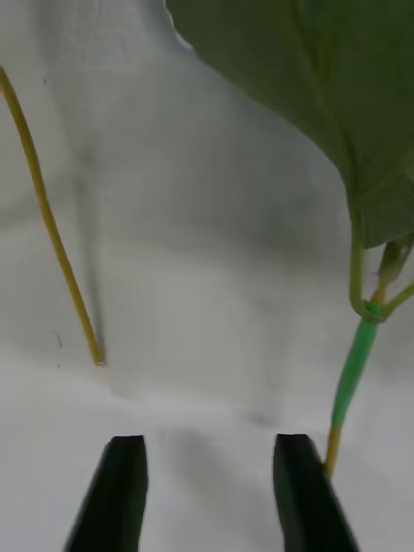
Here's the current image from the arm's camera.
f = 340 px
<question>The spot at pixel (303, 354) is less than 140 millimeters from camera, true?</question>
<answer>yep</answer>
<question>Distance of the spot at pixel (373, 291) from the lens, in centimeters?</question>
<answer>approximately 9.7 centimeters</answer>
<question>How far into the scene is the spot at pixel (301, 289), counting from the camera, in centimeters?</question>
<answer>approximately 10.2 centimeters</answer>
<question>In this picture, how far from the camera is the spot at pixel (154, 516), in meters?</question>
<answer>approximately 0.134 meters</answer>
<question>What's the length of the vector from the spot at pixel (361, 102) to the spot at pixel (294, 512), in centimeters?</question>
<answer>approximately 8.9 centimeters</answer>
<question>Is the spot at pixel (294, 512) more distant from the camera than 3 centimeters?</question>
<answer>yep</answer>
